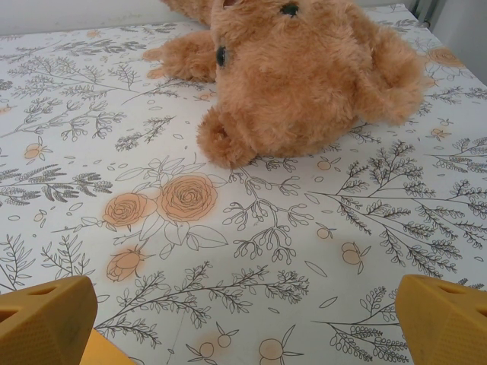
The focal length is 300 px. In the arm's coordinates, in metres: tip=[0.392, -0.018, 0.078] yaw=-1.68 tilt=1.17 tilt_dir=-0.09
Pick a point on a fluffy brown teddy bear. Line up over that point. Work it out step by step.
Fluffy brown teddy bear: pixel (304, 76)
Going straight down, the gripper lands at: (253, 341)
Gap right in the picture ~ 0.034 m
Gap up in the picture ~ 0.113 m
Picture right, in the arm's axes = (cos(yaw), sin(yaw)) = (cos(-1.68), sin(-1.68)) = (-0.109, -0.994)
Picture up, in the arm's axes = (-sin(yaw), cos(yaw)) = (0.994, -0.109)
Move = gap right * picture right + gap up * picture up = 0.034 * (-0.109, -0.994) + 0.113 * (0.994, -0.109) = (0.109, -0.046) m
Target = tip + move = (0.392, -0.018) + (0.109, -0.046) = (0.501, -0.064) m
Distance to move = sqrt(0.109**2 + (-0.046)**2) = 0.118 m
Lined up already (within 0.02 m)? 0.118 >= 0.02, so no
